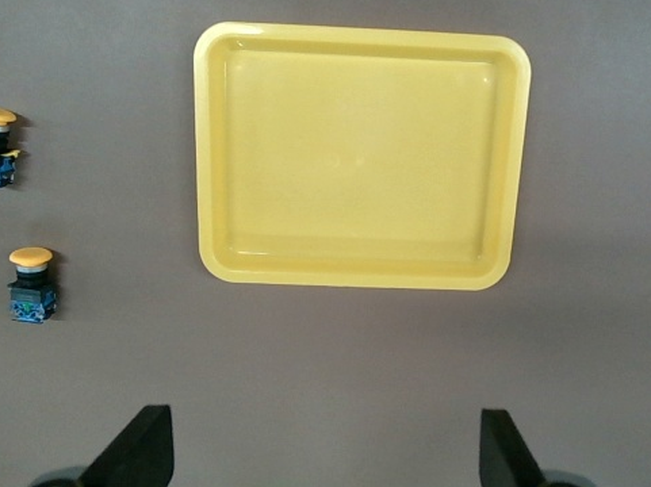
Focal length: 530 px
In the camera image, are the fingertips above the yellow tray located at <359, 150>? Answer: No.
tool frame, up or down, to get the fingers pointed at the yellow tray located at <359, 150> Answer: Up.
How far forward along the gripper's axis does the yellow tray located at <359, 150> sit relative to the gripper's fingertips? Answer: Roughly 0.41 m.
